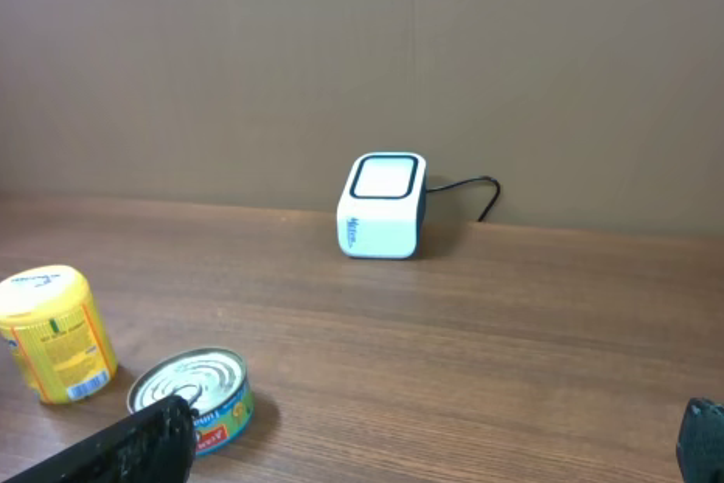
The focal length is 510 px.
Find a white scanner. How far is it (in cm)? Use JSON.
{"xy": [381, 205], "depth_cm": 54.8}
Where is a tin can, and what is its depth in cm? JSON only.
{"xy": [42, 305], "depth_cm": 33.6}
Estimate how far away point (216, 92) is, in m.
0.680
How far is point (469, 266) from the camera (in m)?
0.542
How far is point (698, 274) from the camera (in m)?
0.506
